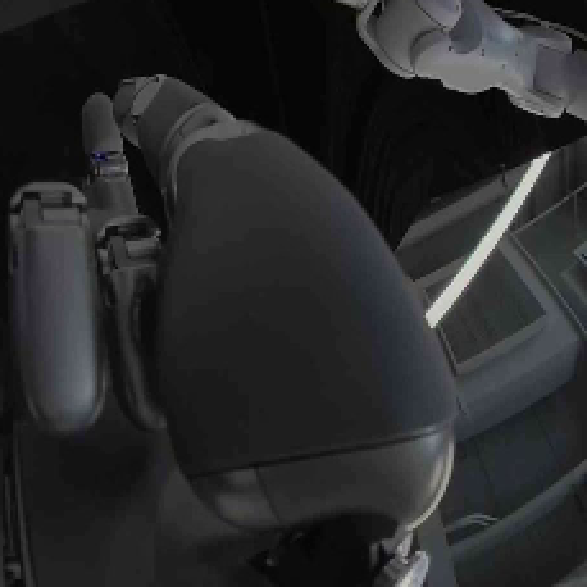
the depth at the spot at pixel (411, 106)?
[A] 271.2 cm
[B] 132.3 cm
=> [B] 132.3 cm
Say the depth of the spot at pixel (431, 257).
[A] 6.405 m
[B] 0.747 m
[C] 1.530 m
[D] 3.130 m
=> [D] 3.130 m
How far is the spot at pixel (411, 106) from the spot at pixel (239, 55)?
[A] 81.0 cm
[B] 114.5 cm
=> [A] 81.0 cm
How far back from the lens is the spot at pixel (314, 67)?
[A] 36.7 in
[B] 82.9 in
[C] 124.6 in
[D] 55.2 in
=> [A] 36.7 in
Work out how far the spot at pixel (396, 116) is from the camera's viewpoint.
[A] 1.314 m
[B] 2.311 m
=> [A] 1.314 m
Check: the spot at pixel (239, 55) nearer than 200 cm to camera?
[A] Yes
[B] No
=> [A] Yes
